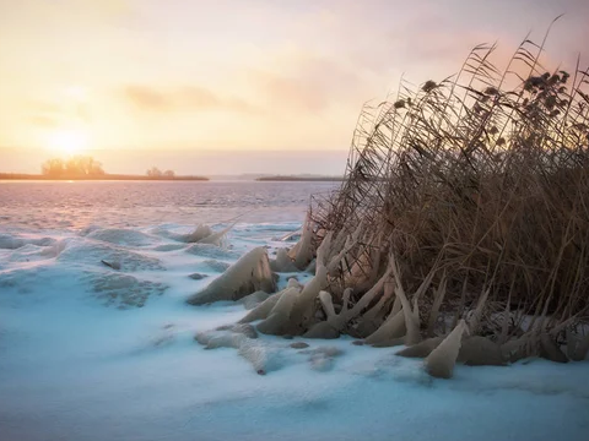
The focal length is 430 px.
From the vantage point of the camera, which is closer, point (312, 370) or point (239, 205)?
point (312, 370)

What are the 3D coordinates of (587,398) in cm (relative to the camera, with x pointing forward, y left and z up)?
(126, -87, -53)

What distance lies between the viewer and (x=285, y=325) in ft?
6.23

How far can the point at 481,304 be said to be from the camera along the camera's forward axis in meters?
1.61

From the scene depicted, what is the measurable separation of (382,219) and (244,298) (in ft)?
2.96

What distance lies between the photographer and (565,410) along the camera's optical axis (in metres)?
1.22

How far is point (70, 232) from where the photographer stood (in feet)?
20.0

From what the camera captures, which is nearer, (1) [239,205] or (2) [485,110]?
(2) [485,110]

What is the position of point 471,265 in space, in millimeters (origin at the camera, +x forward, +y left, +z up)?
(2096, -874, -221)

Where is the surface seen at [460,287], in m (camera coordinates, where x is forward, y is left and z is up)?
(2.16, -0.84, -0.34)

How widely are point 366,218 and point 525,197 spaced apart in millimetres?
1015

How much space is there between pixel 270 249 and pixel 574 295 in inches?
134

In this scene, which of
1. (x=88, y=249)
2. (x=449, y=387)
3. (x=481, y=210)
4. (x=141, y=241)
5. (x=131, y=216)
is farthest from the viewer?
(x=131, y=216)

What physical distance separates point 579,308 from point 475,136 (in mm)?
1000

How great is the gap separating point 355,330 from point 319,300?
0.24 metres

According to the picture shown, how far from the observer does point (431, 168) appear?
2.36 meters

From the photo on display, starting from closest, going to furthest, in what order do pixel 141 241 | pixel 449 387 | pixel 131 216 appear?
pixel 449 387 → pixel 141 241 → pixel 131 216

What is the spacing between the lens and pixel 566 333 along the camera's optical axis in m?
1.65

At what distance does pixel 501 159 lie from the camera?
2310 mm

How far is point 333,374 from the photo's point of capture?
146cm

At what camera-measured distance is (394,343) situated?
1.68 meters

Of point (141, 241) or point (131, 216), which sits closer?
point (141, 241)

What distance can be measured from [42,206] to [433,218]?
12005 mm
